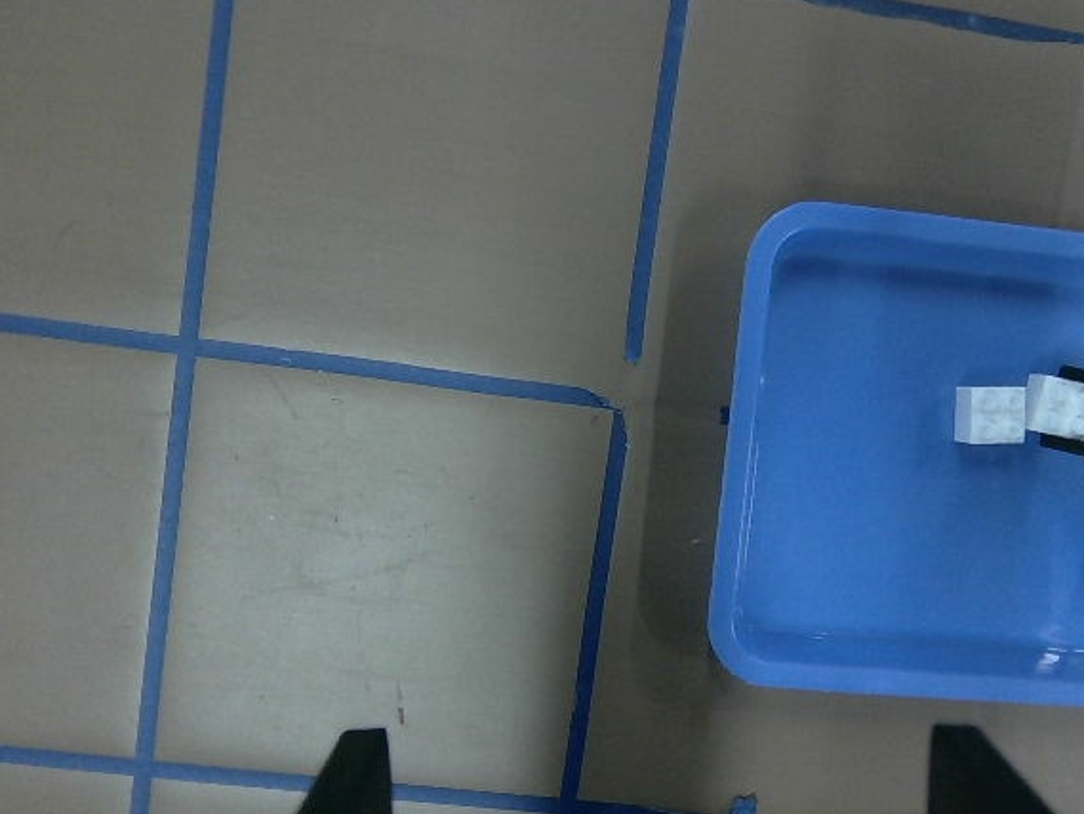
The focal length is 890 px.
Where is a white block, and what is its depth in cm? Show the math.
Location: (991, 414)
Opposite edges: (955, 415), (1023, 415)
Size in the image = 1023 - 955 = 68 px
Actual size ≈ 3.6 cm
Distance = focal length × actual size / size in the image = 890 × 3.6 / 68 = 47.1 cm
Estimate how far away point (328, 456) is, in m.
0.477
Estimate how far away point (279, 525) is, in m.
0.478
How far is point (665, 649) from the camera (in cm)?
50.0
